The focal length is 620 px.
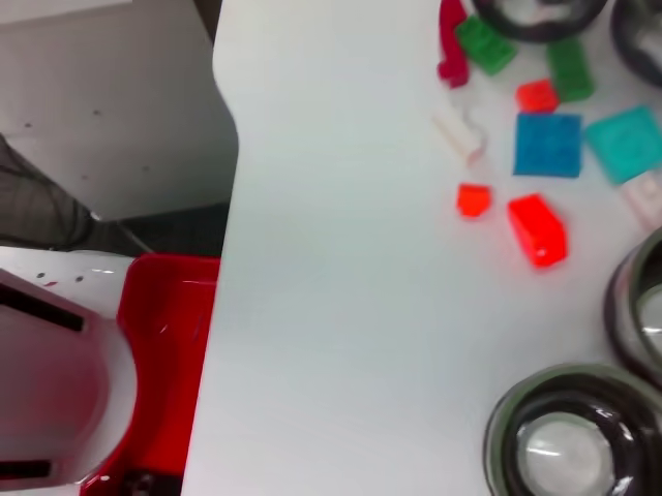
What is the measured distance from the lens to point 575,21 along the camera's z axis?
1.035 ft

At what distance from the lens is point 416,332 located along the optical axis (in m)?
0.302

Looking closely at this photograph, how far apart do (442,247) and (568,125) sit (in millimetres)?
87

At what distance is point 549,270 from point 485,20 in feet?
0.445

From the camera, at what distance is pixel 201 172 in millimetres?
978

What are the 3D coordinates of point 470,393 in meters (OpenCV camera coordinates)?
(0.061, 0.066, 0.291)

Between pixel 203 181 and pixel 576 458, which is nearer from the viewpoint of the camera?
pixel 576 458

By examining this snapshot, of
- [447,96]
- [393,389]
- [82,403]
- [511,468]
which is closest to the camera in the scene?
[511,468]

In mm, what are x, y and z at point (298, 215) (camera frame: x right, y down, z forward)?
(-20, -18, 326)

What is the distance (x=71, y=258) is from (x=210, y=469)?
0.671m

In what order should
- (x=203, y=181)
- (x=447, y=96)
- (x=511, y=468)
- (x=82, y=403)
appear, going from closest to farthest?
(x=511, y=468), (x=447, y=96), (x=82, y=403), (x=203, y=181)

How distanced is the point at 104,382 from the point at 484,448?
578 mm

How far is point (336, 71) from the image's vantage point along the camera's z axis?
350mm

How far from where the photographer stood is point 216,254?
1114 millimetres

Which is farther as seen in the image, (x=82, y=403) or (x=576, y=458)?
(x=82, y=403)

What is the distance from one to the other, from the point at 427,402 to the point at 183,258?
1.825ft

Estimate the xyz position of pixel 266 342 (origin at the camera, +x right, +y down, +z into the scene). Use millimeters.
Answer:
(-35, 45, 308)

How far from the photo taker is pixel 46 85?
2.392 feet

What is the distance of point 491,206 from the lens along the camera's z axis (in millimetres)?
317

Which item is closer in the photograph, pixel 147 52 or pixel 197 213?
pixel 147 52

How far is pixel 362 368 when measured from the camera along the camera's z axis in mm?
299

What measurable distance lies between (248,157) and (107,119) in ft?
1.780

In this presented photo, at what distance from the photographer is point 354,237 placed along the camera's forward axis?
31.9cm
